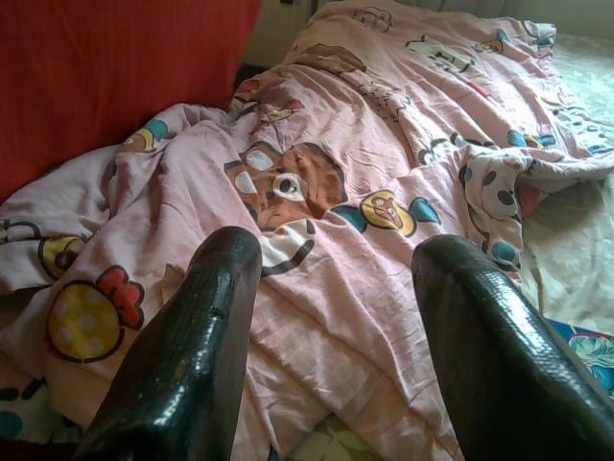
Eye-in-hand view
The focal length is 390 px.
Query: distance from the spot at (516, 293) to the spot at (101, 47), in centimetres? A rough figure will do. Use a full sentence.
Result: The real-world distance between the spot at (516, 293) and the spot at (101, 47) is approximately 43 cm.
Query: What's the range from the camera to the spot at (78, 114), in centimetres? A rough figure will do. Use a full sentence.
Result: The camera sees the spot at (78, 114) at a depth of 40 cm.
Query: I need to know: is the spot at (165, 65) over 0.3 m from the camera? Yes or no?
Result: Yes
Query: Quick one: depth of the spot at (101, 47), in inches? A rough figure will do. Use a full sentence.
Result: In this image, the depth of the spot at (101, 47) is roughly 15 in.
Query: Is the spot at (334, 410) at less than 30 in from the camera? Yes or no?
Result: Yes
